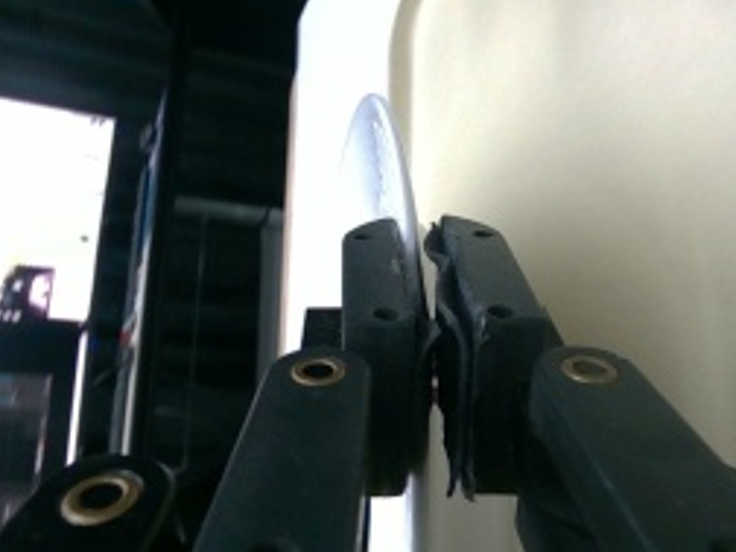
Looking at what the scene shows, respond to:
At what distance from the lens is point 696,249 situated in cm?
15.6

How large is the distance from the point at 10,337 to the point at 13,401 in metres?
0.165

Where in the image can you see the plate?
[378, 153]

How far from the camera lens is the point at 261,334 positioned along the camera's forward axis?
185.3 cm

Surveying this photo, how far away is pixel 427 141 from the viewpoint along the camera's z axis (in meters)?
0.306

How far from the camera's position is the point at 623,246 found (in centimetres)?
17.9

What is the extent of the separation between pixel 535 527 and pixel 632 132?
0.137 metres

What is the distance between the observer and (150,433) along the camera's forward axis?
1.259 meters

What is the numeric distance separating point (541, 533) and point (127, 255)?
182.2 cm

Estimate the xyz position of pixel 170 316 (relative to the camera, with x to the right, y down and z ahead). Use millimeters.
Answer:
(-558, 117, 1794)

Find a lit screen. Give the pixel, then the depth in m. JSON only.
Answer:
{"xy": [21, 311], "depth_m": 1.641}

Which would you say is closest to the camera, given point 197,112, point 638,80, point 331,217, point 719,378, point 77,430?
point 719,378

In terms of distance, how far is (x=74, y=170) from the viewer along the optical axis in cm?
176.1

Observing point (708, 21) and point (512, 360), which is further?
point (708, 21)

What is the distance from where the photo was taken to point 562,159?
210 millimetres

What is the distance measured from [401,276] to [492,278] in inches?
0.55

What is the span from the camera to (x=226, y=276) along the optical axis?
186.3 centimetres

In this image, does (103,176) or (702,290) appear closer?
(702,290)

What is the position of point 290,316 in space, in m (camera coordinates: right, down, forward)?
(-0.064, 0.034, 0.521)

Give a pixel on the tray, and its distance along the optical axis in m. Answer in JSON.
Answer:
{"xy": [708, 167], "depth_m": 0.156}
